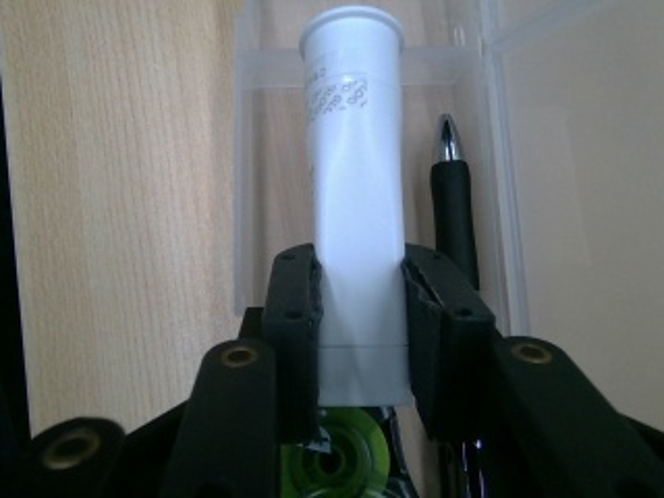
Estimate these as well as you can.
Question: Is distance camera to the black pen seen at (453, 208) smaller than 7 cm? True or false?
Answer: False

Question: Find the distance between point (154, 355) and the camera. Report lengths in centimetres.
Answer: 13.3 cm

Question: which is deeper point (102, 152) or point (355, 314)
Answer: Point (102, 152)

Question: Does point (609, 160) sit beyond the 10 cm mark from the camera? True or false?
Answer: True

